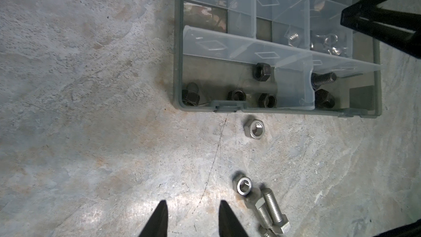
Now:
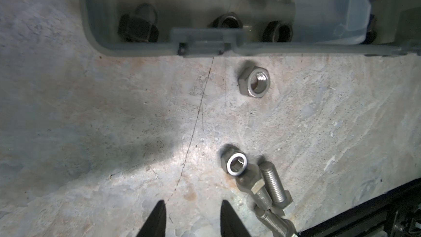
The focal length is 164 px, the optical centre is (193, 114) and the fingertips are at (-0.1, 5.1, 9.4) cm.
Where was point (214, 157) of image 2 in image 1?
[228, 180]
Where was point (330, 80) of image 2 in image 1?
[308, 131]
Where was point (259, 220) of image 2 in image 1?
out of view
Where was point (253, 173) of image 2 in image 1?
[256, 194]
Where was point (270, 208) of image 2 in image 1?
[270, 227]
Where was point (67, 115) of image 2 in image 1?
[142, 141]
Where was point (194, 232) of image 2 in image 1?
out of view
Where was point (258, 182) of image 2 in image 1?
[260, 200]
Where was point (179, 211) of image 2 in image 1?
[201, 221]
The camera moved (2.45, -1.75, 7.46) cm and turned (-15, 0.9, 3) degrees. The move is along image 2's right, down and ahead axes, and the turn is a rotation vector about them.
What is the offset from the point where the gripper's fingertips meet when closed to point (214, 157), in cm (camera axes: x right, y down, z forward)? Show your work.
In image 1: (228, 180)
Lens distortion: small, but non-square pixels can throw off triangulation
Depth by eye ≈ 15.2 cm
Right of the camera ≈ 2.0 cm
Down from the camera ≈ 3.7 cm
Offset = (right, down, depth) − fingertips = (2.0, 3.7, 15.2) − (-0.1, 5.1, 9.4) = (2.1, -1.4, 5.8) cm
Between the fingers? no
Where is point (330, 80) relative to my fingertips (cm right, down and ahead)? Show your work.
In image 1: (308, 131)
Lens distortion: small
Without the rotation = (308, 131) rotated by (15, -0.9, -3) degrees = (305, 82)
Parallax in x = 305 − 330 = -25 px
Pixels from centre = 305 − 193 = 112 px
Depth = (focal length × move right − pixels from centre × move ahead) / parallax = (164 × 2.45 − 112 × 7.46) / (-25) = (401.8 − 835.52) / (-25) = -433.72 / (-25) = 17.3 cm
Right of the camera ≈ 14.5 cm
Down from the camera ≈ -3.4 cm
Offset = (right, down, depth) − fingertips = (14.5, -3.4, 17.3) − (-0.1, 5.1, 9.4) = (14.6, -8.5, 7.9) cm
Between the fingers? no
